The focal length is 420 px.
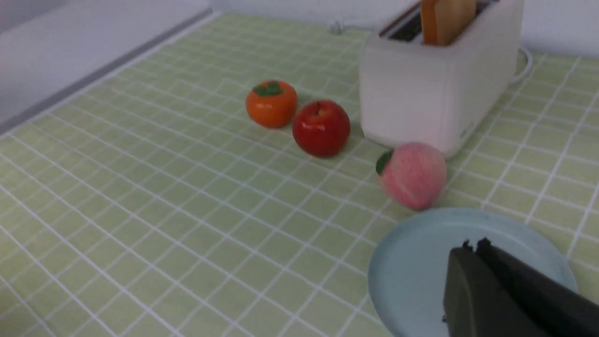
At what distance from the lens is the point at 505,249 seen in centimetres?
43.9

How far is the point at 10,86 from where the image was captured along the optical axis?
1.01 meters

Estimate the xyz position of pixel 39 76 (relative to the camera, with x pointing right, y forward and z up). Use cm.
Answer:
(-64.7, 102.5, 24.0)

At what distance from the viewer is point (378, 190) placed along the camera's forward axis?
538mm

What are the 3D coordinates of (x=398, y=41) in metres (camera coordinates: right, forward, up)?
(0.102, 0.482, 0.153)

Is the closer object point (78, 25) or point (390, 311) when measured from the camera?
point (390, 311)

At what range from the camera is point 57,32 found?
1.26 metres

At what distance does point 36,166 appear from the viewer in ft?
2.37

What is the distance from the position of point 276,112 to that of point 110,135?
1.058ft

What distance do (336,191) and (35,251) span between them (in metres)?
0.41

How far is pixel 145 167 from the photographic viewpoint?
66.4 cm

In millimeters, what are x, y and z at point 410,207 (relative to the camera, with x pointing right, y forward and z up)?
(117, 486, -35)

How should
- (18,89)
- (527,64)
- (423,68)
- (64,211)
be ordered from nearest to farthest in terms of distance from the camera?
(423,68), (64,211), (527,64), (18,89)

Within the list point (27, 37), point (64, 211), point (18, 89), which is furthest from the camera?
point (27, 37)

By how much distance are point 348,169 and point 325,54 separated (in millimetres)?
353

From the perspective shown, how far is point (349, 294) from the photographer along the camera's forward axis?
436 millimetres

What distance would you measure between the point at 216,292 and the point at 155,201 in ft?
0.65

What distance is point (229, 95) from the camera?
31.07 inches

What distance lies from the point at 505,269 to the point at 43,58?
1.30m

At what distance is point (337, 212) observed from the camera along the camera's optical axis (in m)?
0.52

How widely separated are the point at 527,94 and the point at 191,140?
525mm

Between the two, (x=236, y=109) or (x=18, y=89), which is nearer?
(x=236, y=109)

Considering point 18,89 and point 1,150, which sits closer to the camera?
point 1,150
